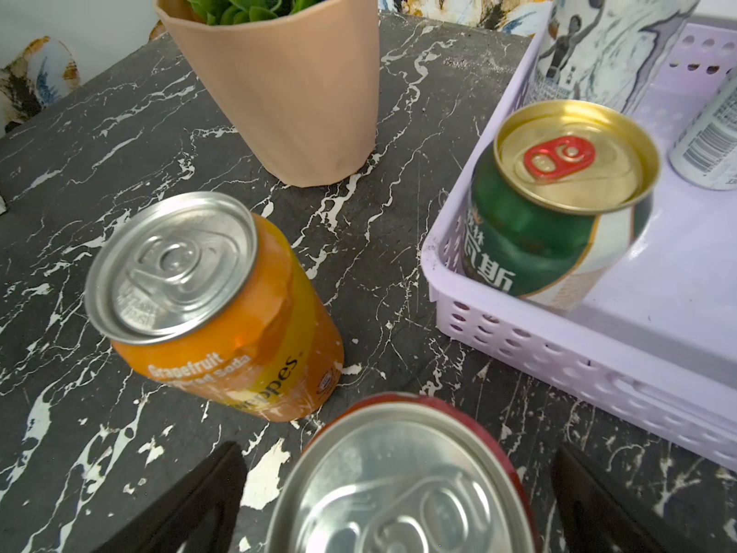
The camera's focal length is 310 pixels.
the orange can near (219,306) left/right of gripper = left
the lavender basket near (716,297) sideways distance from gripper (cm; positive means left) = -21
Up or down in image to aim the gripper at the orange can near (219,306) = up
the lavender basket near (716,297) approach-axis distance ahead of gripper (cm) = 12
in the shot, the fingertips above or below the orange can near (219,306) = below
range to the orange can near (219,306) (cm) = 9
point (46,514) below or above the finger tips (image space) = below
